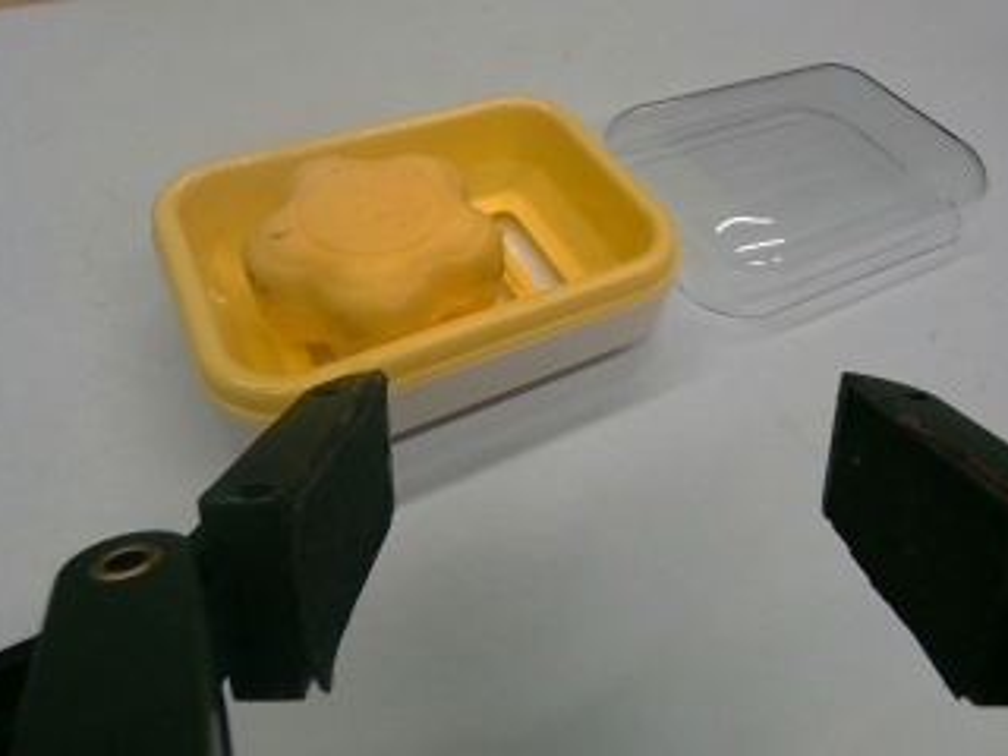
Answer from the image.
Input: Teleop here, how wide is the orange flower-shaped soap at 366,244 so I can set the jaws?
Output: about 5.7 centimeters
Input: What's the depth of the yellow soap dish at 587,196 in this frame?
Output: about 21.5 centimeters
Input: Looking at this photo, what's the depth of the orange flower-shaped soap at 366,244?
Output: about 16.3 centimeters
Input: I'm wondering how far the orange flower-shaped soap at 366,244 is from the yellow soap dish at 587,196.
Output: about 8.1 centimeters
